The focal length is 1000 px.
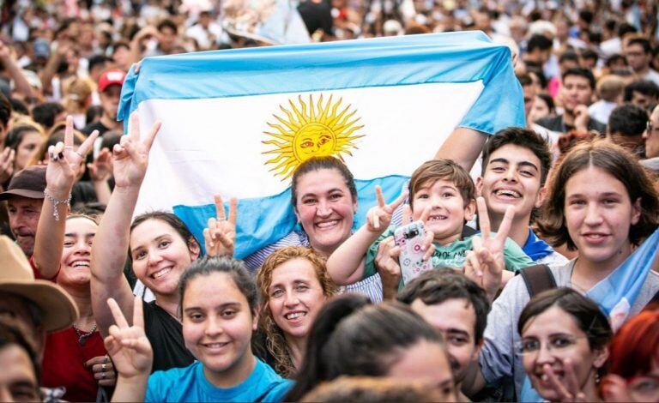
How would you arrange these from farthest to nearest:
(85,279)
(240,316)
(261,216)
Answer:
(261,216), (85,279), (240,316)

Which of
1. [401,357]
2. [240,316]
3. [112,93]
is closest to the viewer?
[401,357]

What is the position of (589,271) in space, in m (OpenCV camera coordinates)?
(1.09, 0.29, 4.20)

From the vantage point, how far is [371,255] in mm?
4699

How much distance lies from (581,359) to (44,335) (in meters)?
1.91

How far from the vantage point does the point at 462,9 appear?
68.1 feet

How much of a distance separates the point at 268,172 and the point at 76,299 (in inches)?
59.4

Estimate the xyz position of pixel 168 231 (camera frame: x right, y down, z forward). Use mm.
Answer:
(-764, 141, 4750)

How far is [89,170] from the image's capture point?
7.49m

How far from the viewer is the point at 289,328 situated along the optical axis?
443 centimetres

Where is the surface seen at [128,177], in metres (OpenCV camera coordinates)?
(-0.86, -0.10, 4.27)

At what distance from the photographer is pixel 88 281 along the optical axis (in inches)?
184

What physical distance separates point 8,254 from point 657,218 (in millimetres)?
2649

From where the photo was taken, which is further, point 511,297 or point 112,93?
point 112,93

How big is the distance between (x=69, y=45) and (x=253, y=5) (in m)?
4.85

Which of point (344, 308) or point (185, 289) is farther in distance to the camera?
point (185, 289)

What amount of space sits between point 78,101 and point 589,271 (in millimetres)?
7194

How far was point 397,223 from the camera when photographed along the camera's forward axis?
5320 mm

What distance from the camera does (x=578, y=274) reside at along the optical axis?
13.8 feet

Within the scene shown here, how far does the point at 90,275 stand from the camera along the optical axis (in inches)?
179

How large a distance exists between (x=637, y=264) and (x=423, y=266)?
91 cm

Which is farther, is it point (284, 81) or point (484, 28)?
point (484, 28)

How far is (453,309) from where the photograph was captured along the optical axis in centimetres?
370
